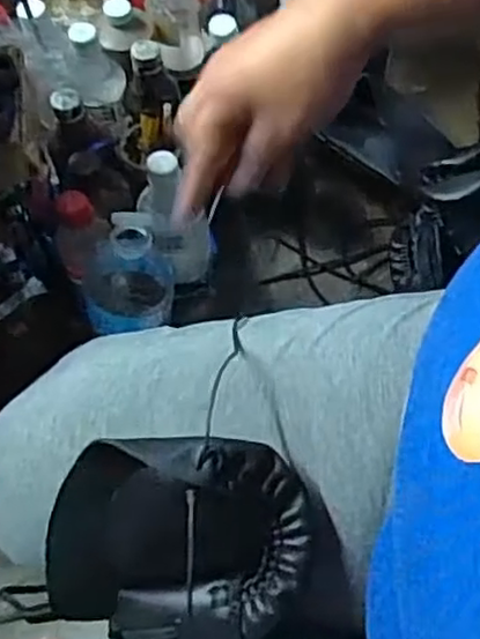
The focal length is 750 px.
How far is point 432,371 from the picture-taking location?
0.848 ft

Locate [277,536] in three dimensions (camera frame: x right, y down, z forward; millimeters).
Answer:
(18, 95, 342)

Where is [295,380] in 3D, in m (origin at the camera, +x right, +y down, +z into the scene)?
(0.028, 0.028, 0.361)

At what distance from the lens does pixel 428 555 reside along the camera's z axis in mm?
227

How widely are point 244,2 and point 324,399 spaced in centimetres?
65.5

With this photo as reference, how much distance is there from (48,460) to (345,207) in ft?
1.911

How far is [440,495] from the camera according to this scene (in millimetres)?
226

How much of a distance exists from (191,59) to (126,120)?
0.177 meters

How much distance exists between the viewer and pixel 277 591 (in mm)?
341

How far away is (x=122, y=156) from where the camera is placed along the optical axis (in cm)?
80.6

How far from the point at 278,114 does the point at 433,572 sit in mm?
244

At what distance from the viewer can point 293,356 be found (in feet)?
1.213

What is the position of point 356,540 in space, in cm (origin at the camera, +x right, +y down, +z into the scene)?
(5.4, 9.9, 34.6)

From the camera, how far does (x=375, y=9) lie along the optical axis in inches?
13.48

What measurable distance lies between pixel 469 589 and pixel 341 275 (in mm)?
673

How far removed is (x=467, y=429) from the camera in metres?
0.223

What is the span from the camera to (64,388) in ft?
1.278

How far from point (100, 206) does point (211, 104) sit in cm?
39.1
